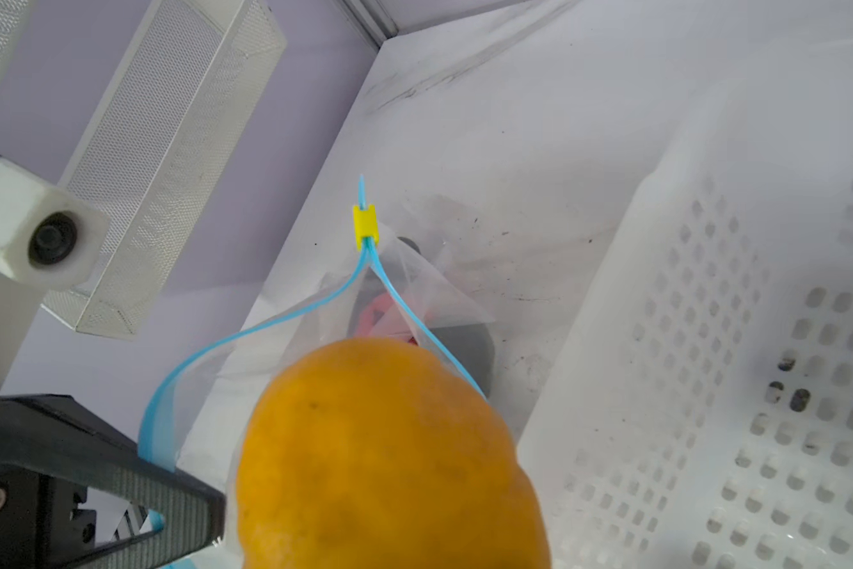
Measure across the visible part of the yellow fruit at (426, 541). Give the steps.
Actual span ~ 5.2 cm
Endpoints: (241, 541), (546, 541)
Span in pixels = 546 - 241 = 305 px
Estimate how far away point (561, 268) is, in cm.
30.4
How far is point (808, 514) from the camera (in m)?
0.187
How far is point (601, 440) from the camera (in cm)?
17.4
